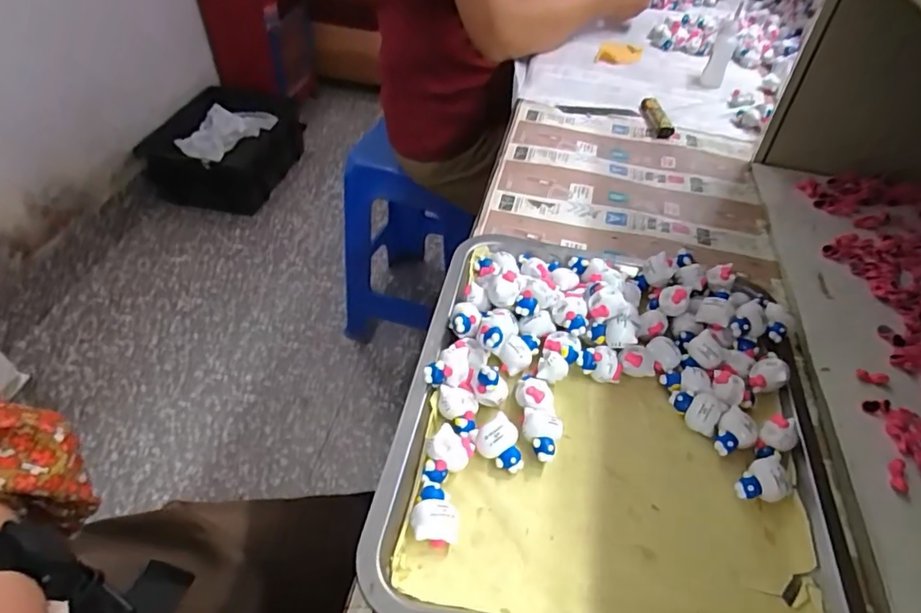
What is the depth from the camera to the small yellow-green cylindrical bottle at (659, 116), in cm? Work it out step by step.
Opposite edges: (643, 98), (667, 139)
Real size across the view ≈ 5.9 cm
Apparent size = √((667 − 643)² + (139 − 98)²) = 48 px
Focal length ≈ 560 px
Distance from the camera = focal length × real size / apparent size = 560 × 5.9 / 48 = 68.8 cm
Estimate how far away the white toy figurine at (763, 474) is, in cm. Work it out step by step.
Opposite edges: (734, 488), (792, 487)
Real size across the view ≈ 3.6 cm
Apparent size = √((792 − 734)² + (488 − 487)²) = 58 px
Distance from the camera = focal length × real size / apparent size = 560 × 3.6 / 58 = 34.8 cm
